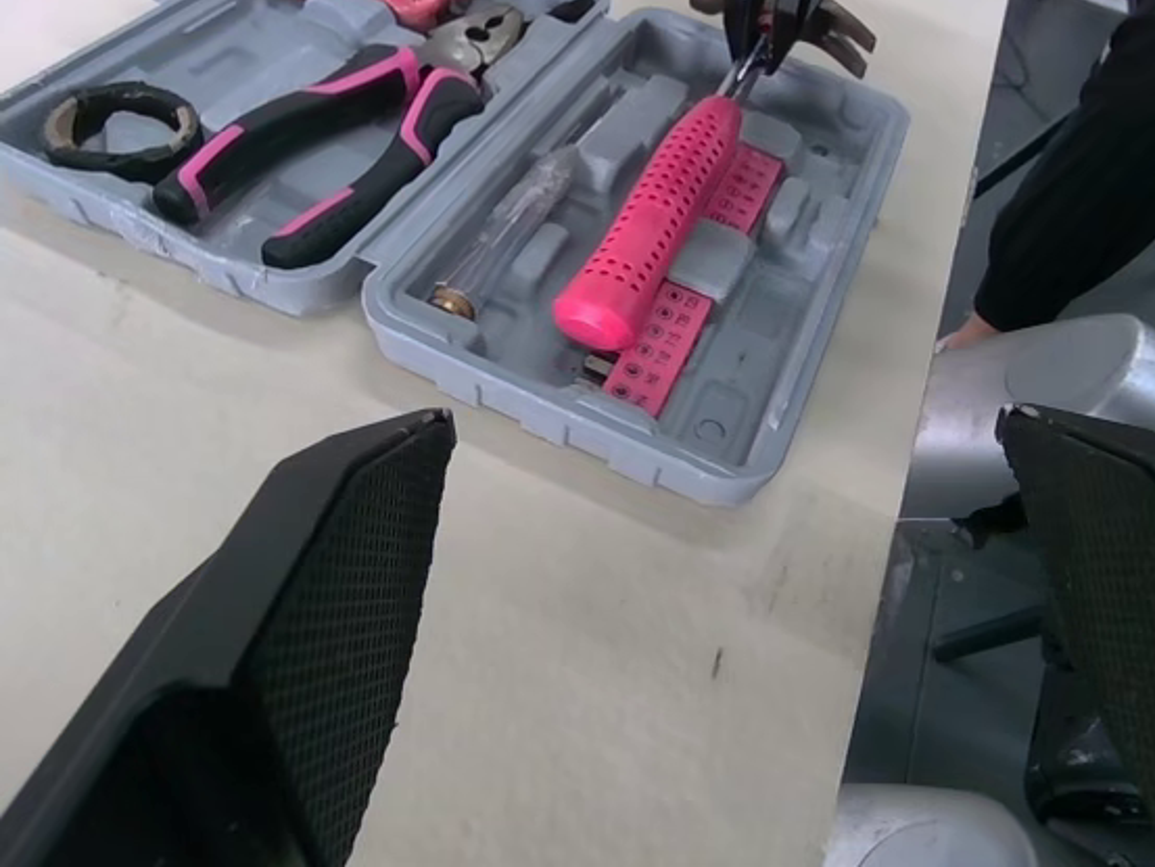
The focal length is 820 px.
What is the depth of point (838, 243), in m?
0.261
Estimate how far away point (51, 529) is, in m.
0.185
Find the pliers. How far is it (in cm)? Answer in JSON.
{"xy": [433, 74], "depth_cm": 27.7}
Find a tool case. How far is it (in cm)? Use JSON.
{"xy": [230, 40], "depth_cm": 28.5}
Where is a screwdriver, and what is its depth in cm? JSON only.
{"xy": [600, 312], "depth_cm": 21.1}
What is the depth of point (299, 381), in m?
0.217
